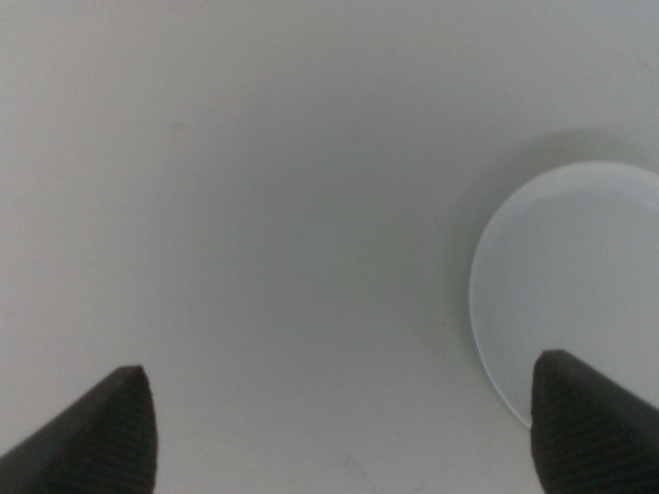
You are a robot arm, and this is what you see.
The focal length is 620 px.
(1) Depth to the spot at pixel (216, 327), please. Measure in cm. Format: JSON
Solution: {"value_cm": 37.1}
(2) Depth difference? the spot at pixel (497, 50) vs. the spot at pixel (85, 222). Measure in cm. Format: JSON
Solution: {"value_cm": 8.1}
(3) In this image, is the spot at pixel (350, 317) over 70 centimeters away from the camera? Format: JSON
Solution: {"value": false}
(4) Tell me the distance from the viewpoint to the spot at pixel (448, 459). Measure in cm. Format: JSON
Solution: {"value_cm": 37.0}
(5) what depth is the spot at pixel (205, 443) at
Measure in cm. Format: JSON
Solution: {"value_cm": 35.1}
(6) Is the spot at pixel (24, 191) nearer than 54 centimeters to the camera or not? Format: JSON
Solution: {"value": true}
